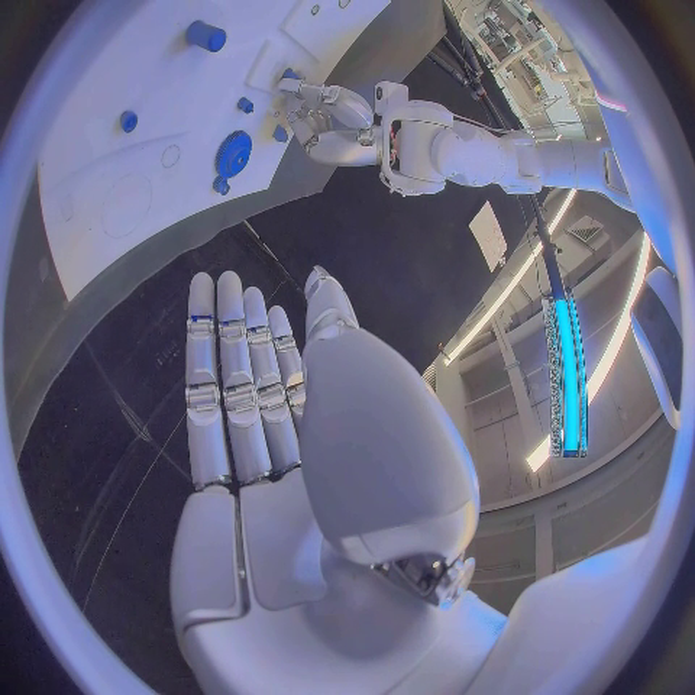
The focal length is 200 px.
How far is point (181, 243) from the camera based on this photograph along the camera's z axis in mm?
225

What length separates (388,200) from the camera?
0.907 meters

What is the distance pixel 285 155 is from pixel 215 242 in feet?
2.062

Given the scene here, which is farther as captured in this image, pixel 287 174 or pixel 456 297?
pixel 456 297

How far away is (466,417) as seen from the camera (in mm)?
2650

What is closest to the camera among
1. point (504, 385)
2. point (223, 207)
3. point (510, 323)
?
point (223, 207)

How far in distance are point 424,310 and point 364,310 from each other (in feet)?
1.211

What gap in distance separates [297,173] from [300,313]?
2.086 feet

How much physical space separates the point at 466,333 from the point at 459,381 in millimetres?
895

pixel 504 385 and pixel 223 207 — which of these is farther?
pixel 504 385

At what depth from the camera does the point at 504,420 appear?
2192mm

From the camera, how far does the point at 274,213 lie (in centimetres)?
91.0

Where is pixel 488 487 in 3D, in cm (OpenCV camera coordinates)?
(199.4, 153.7, 194.0)

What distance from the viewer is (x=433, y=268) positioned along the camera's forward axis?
1.025 meters

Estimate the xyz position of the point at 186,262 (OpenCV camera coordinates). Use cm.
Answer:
(-63.6, -27.2, 62.6)

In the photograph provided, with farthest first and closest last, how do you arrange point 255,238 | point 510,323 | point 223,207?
point 510,323 → point 255,238 → point 223,207

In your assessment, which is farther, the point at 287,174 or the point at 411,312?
the point at 411,312

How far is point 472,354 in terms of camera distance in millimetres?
3036

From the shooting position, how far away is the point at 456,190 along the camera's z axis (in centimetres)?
87.6

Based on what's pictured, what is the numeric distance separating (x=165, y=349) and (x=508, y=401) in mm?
3604

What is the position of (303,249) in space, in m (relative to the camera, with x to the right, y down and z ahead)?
(-0.201, -0.407, 0.982)

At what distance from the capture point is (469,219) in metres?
0.925

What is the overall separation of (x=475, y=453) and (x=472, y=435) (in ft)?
0.882
